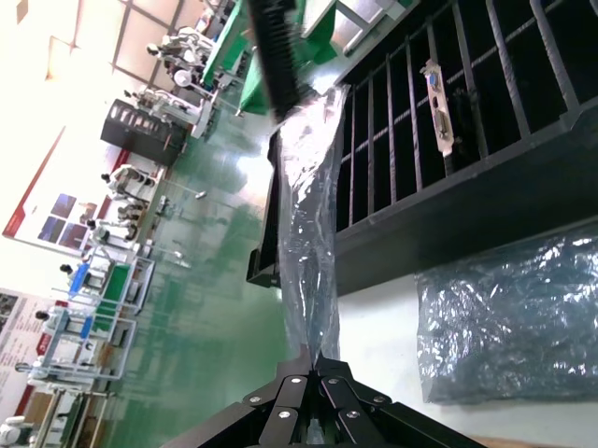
The point at (434, 336) lies at roughly 44 cm from the camera.
The distance of the point at (202, 158) from the point at (232, 228) is about 297 cm.
In the comparison between the point at (202, 158) and the point at (235, 346), the closer to the camera is the point at (235, 346).
Comparing how far the point at (188, 64) and the point at (232, 228) are from the camera, the farther is the point at (188, 64).
The range from the camera to the point at (564, 371) is 32 cm.
The vector from the point at (434, 336) to the point at (195, 182) has a length of 601 cm.
The distance between the lens and the point at (195, 182) is 610 cm.
